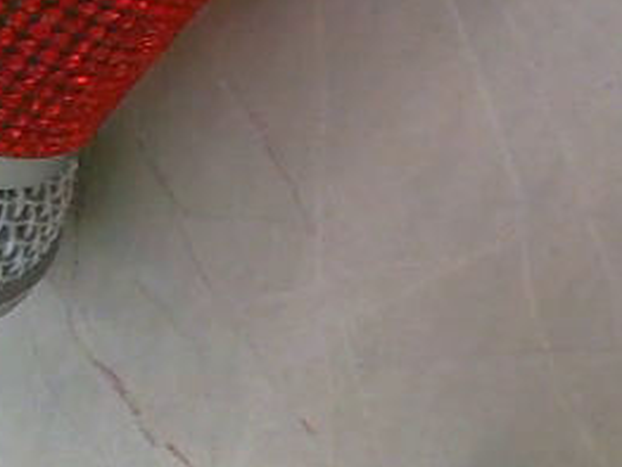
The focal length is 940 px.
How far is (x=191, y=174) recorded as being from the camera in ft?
0.404

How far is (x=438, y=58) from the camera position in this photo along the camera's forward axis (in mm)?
100

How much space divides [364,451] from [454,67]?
44 mm

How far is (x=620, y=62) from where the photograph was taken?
3.44 inches

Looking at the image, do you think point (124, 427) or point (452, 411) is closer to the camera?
point (452, 411)

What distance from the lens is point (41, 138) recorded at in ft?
0.344

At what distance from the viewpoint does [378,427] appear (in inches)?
4.12

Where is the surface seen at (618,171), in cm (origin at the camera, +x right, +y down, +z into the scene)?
(3.0, -0.6, 8.8)

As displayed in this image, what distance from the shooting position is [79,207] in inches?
5.36

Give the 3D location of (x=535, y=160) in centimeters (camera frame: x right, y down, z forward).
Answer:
(2.3, -0.8, 9.3)

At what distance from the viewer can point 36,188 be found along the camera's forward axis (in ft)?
0.368

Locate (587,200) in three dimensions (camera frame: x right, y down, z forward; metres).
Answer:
(0.027, -0.003, 0.090)

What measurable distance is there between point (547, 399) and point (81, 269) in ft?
0.235

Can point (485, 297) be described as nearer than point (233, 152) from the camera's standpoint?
Yes

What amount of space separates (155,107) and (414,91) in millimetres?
40

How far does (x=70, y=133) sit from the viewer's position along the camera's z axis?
0.107m

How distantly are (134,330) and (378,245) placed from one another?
0.041 metres

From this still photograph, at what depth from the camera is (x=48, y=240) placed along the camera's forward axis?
0.122 meters

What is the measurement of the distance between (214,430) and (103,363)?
0.073 feet

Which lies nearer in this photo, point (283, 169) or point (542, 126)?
point (542, 126)
